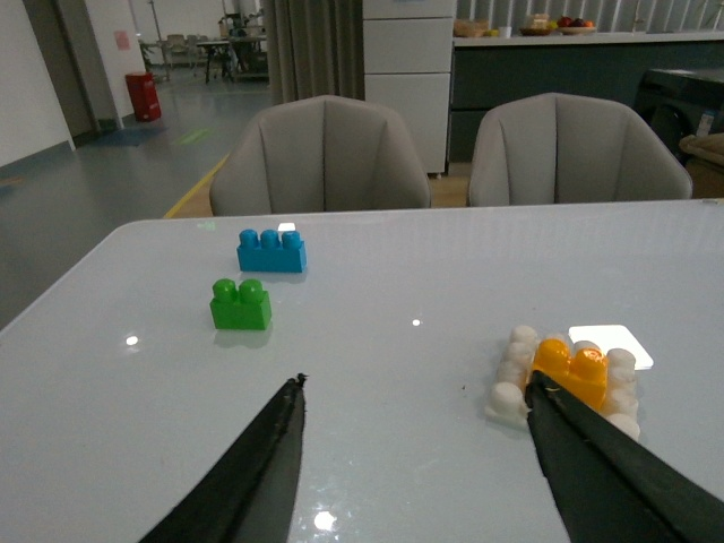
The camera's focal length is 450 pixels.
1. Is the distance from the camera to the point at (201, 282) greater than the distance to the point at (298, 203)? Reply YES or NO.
NO.
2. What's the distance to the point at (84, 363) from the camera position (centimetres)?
~51.0 cm.
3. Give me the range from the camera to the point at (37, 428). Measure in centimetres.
~43.0 cm.
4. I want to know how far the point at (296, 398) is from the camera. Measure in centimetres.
~9.2 cm.
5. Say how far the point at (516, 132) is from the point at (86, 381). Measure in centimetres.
~92.1 cm.
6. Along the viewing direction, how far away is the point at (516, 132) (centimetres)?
~99.0 cm.
